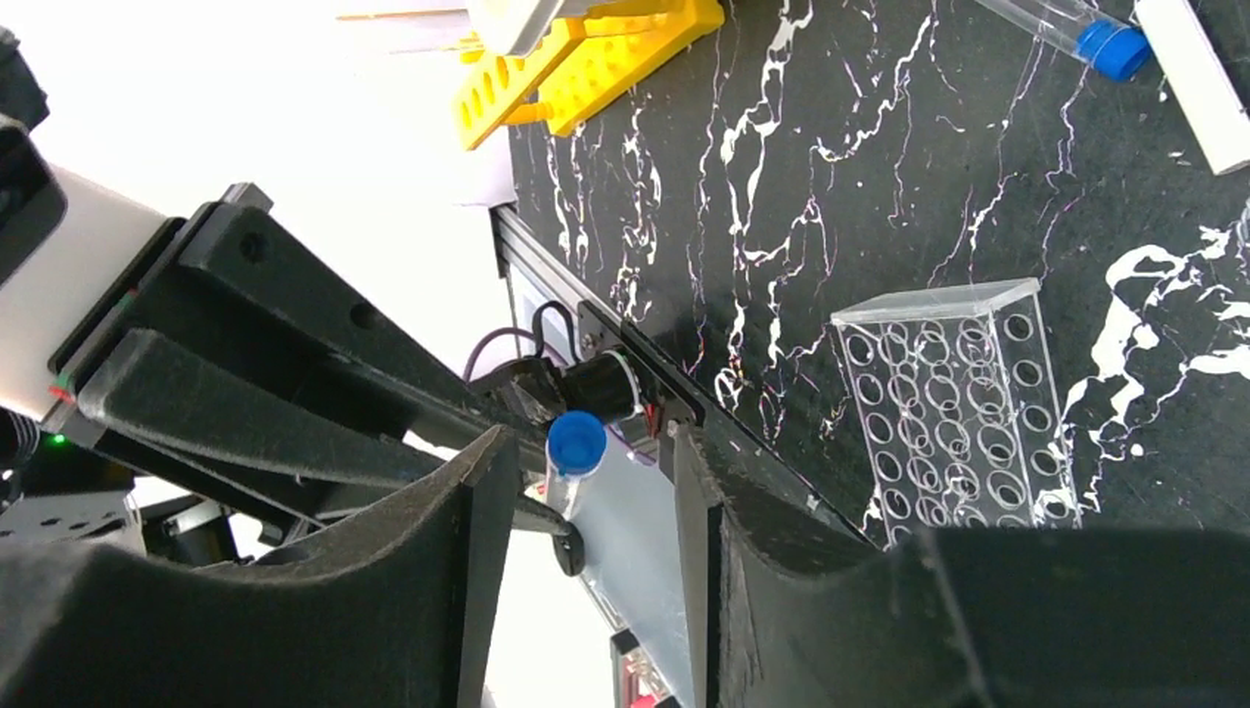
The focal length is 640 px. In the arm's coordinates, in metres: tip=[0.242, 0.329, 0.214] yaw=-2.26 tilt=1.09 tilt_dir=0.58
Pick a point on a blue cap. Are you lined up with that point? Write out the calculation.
Blue cap: pixel (575, 435)
Spot straight below the gripper: (592, 436)
Error right in the picture ≈ 0.003 m
Error up in the picture ≈ 0.005 m
Picture right, in the arm's axes = (cos(yaw), sin(yaw)) = (cos(-2.26), sin(-2.26)) = (-0.636, -0.772)
Picture up, in the arm's axes = (-sin(yaw), cos(yaw)) = (0.772, -0.636)
Move = error right × picture right + error up × picture up = 0.003 × (-0.636, -0.772) + 0.005 × (0.772, -0.636) = (0.002, -0.005) m
New position = tip + move = (0.242, 0.329) + (0.002, -0.005) = (0.244, 0.324) m
Length of the move = √(0.002² + (-0.005)²) = 0.005 m
Lined up (within 0.02 m)? 0.005 < 0.02, so yes
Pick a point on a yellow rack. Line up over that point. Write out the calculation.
Yellow rack: pixel (580, 74)
Spot straight below the gripper: (592, 436)
Error right in the picture ≈ -0.346 m
Error up in the picture ≈ 0.009 m
Picture right, in the arm's axes = (cos(yaw), sin(yaw)) = (cos(-2.26), sin(-2.26)) = (-0.636, -0.772)
Picture up, in the arm's axes = (-sin(yaw), cos(yaw)) = (0.772, -0.636)
Move = error right × picture right + error up × picture up = -0.346 × (-0.636, -0.772) + 0.009 × (0.772, -0.636) = (0.227, 0.261) m
New position = tip + move = (0.242, 0.329) + (0.227, 0.261) = (0.469, 0.590) m
Length of the move = √(0.227² + 0.261²) = 0.346 m
Lined up already (within 0.02 m)? 0.346 ≥ 0.02, so no
